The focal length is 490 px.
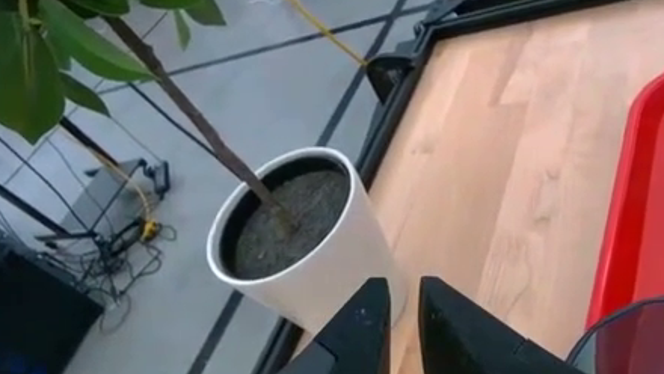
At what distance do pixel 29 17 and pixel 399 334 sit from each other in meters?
0.34

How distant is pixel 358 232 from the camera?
347 mm

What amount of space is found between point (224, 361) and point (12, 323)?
97.0 cm

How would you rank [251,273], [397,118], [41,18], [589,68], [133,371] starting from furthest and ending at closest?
[133,371], [397,118], [589,68], [251,273], [41,18]

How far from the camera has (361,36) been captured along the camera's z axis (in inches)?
111.61

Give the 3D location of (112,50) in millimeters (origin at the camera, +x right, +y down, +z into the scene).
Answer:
(-86, -53, 201)

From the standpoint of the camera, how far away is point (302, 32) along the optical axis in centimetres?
328.0

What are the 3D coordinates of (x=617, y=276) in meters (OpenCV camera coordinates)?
(0.204, 0.064, 0.331)

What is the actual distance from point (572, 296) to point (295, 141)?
2.12 meters

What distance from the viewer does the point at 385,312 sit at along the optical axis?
8.4 cm

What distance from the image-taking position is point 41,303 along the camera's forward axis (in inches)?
82.04

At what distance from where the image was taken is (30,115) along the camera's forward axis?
0.20 meters

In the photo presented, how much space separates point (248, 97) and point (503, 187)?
8.909 feet

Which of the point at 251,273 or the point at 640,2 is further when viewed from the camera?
the point at 640,2

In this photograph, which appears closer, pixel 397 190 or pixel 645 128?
pixel 645 128

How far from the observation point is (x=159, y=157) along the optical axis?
310.2cm

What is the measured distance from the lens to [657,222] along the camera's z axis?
1.162ft

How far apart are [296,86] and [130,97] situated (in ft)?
6.44

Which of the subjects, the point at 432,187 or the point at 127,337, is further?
the point at 127,337

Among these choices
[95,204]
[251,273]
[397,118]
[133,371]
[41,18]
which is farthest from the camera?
[95,204]

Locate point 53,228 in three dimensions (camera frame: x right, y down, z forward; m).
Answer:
(-1.463, 0.222, 2.651)

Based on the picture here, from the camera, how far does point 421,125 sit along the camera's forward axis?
1.924 feet

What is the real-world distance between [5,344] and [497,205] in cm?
221.3
